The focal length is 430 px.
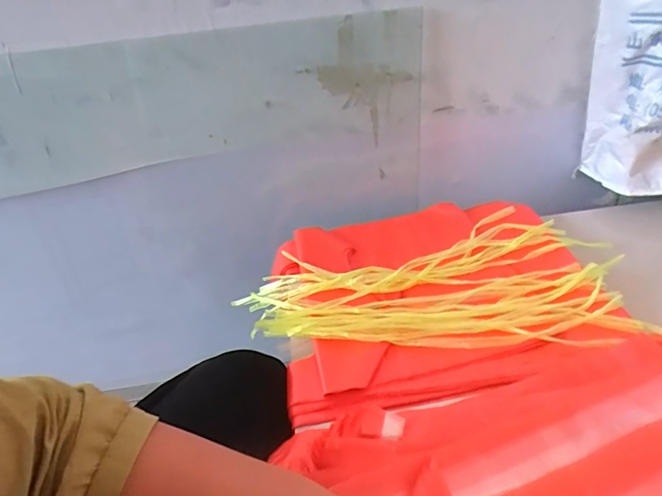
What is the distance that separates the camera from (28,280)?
949 mm

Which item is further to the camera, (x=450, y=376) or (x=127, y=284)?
(x=127, y=284)

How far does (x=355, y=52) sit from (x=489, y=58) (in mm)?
251

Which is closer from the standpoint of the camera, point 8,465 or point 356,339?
point 8,465

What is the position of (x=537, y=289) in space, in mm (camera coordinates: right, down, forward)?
(300, 60, 625)

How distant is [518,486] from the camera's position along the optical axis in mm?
395

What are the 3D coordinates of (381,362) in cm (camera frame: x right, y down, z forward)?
(6.6, 15.0, 56.3)

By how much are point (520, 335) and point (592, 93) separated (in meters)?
0.52

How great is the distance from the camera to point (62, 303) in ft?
3.34

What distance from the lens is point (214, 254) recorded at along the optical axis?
1.04 m

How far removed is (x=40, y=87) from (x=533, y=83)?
0.90 metres

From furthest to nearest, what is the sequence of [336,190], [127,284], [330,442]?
[127,284], [336,190], [330,442]

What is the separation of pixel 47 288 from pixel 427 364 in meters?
0.88

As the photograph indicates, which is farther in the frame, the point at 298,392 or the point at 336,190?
the point at 336,190

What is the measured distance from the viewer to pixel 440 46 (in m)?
0.72

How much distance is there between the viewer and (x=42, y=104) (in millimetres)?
789

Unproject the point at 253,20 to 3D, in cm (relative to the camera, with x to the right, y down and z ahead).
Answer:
(-12.3, -36.1, 68.3)

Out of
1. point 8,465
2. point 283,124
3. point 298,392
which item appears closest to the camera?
point 8,465

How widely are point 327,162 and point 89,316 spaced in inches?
28.07

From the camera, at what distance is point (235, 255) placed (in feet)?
3.45

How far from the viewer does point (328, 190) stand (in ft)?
3.03

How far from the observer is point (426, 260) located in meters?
0.68

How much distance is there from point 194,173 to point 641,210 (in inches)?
33.55
